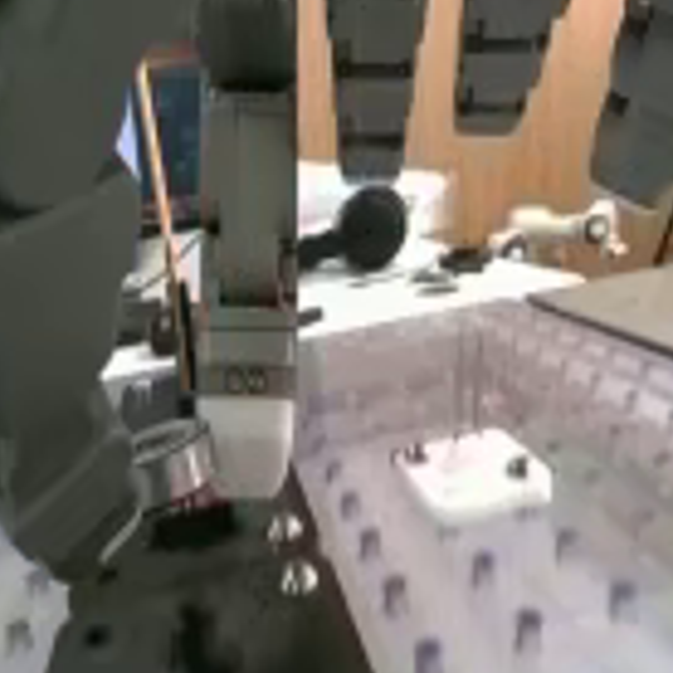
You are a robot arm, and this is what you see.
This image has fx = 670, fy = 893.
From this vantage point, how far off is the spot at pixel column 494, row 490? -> 19.6 centimetres
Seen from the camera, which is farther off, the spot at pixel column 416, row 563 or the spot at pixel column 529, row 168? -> The spot at pixel column 529, row 168
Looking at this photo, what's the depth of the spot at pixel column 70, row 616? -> 16.2 centimetres
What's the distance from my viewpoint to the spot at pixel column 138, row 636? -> 15.0 centimetres
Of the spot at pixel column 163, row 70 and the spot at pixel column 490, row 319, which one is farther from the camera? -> The spot at pixel column 163, row 70
